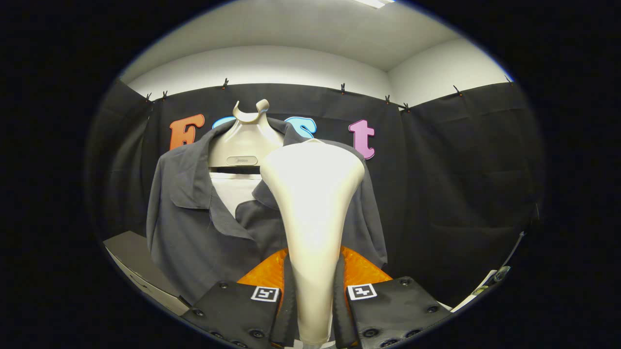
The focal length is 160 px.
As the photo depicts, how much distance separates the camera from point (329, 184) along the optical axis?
0.391 ft

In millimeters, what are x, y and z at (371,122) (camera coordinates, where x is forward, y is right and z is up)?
(1000, 419, 420)

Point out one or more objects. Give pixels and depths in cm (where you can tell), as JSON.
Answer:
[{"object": "garment steamer", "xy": [312, 213], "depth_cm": 11.1}, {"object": "dark shirt", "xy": [193, 228], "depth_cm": 18.8}, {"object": "hanger", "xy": [246, 139]}]

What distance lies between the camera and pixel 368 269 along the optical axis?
8.4 centimetres

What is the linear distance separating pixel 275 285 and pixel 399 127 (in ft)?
4.293

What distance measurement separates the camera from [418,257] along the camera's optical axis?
2.508 feet

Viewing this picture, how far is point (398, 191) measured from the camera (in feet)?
3.239

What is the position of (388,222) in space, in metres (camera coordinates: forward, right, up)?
(0.954, 0.537, -0.375)

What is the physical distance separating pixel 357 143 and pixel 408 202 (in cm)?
60.8

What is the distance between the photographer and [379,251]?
0.205 m

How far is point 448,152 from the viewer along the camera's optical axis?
0.723 metres

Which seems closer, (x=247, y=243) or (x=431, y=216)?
(x=247, y=243)

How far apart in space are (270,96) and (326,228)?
105.2 cm

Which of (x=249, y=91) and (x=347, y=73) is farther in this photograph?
(x=347, y=73)

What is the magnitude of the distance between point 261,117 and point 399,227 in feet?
3.817

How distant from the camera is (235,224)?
19.9 cm

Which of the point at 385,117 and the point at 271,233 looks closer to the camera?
the point at 271,233

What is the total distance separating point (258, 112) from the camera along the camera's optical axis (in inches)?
9.93
